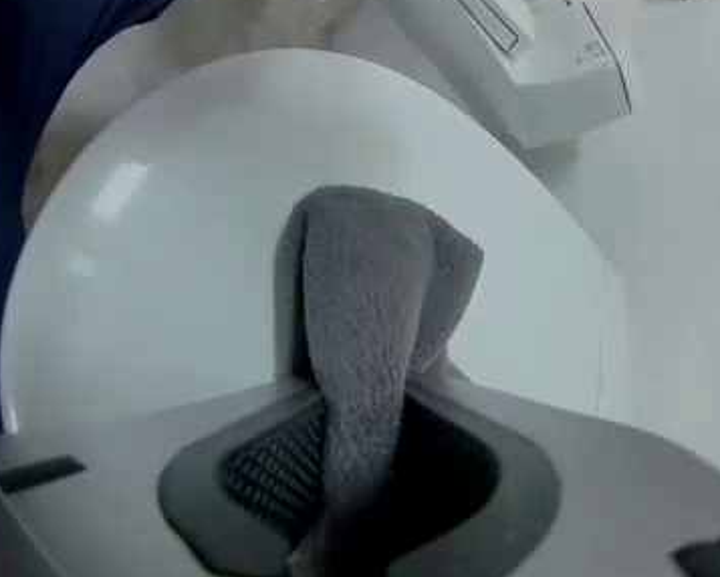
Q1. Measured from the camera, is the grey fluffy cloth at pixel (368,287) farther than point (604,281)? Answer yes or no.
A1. no

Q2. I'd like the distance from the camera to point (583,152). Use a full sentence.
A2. Point (583,152) has a depth from the camera of 74.9 centimetres.

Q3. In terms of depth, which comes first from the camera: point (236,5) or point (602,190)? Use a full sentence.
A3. Measured from the camera, the closer of point (236,5) and point (602,190) is point (236,5).

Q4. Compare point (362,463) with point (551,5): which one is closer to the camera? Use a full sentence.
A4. The nearer to the camera, of point (362,463) and point (551,5), is point (362,463).

